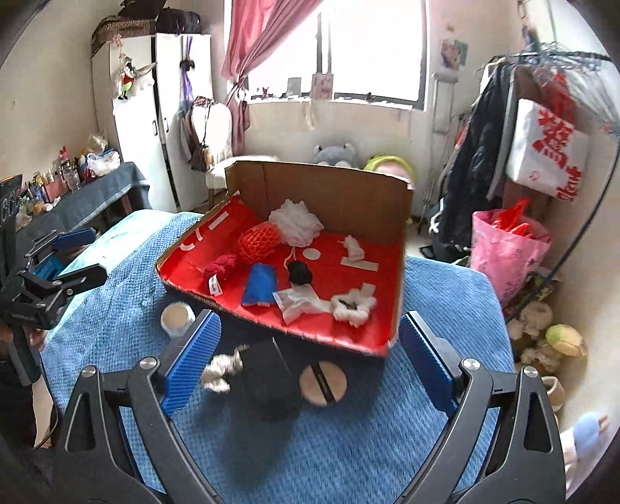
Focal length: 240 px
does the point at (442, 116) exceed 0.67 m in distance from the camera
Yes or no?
yes
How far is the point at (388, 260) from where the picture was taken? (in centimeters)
41.6 cm
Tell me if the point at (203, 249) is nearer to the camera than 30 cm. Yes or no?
no
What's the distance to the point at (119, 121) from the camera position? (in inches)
42.5 in
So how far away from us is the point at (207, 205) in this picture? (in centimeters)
210.1 cm
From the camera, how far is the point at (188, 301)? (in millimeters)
341 mm
